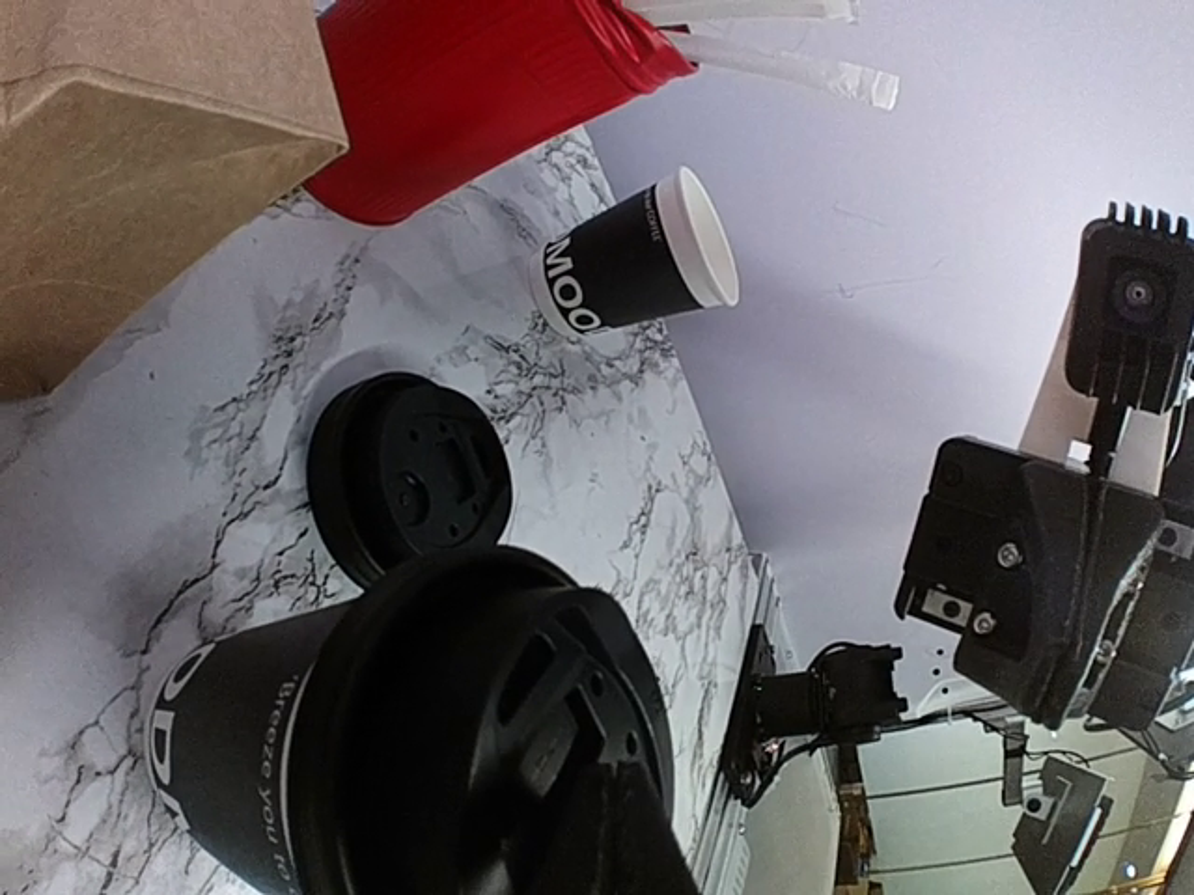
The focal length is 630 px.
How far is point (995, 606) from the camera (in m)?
0.153
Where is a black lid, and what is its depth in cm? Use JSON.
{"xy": [407, 474], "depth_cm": 21.5}
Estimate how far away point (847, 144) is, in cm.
53.3
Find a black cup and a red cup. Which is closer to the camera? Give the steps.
Black cup: at (653, 260), depth ≈ 33.4 cm
Red cup: at (450, 84), depth ≈ 18.9 cm
Compare the depths: 18.9 < 33.4
Closer: red cup
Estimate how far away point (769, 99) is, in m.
0.539
